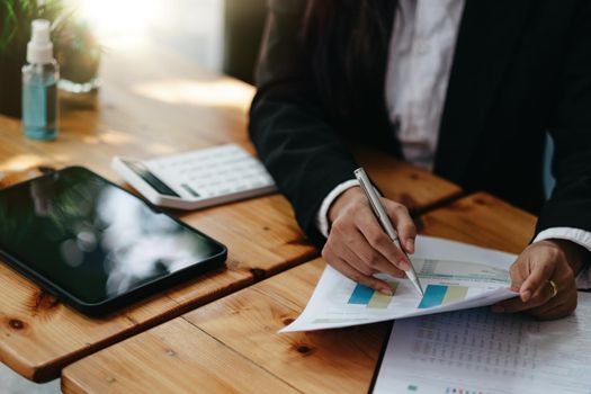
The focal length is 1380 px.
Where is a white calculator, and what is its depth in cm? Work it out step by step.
Pixel: (197, 177)
Endpoints: (117, 172), (270, 177)
Apparent span = sqrt((270 - 117)**2 + (177 - 172)**2) = 153 px
True span ~ 17.9 cm
Depth = focal length * true span / apparent span = 1380 * 17.9 / 153 = 161.5 cm
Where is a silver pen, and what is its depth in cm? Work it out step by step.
Pixel: (385, 222)
Endpoints: (358, 168), (423, 294)
Apparent span = sqrt((423 - 358)**2 + (294 - 168)**2) = 142 px
True span ~ 14.4 cm
Depth = focal length * true span / apparent span = 1380 * 14.4 / 142 = 139.9 cm
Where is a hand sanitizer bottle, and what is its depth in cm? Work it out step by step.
Pixel: (39, 86)
Endpoints: (39, 139), (41, 19)
Apparent span = sqrt((41 - 39)**2 + (139 - 19)**2) = 120 px
True span ~ 14.6 cm
Depth = focal length * true span / apparent span = 1380 * 14.6 / 120 = 167.9 cm
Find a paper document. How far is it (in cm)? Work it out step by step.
Pixel: (436, 276)
Endpoints: (283, 330), (515, 258)
Apparent span = sqrt((515 - 283)**2 + (330 - 258)**2) = 243 px
True span ~ 24.3 cm
Depth = focal length * true span / apparent span = 1380 * 24.3 / 243 = 138.0 cm
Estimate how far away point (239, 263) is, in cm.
145.9
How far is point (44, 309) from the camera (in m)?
1.35
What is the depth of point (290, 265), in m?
1.48
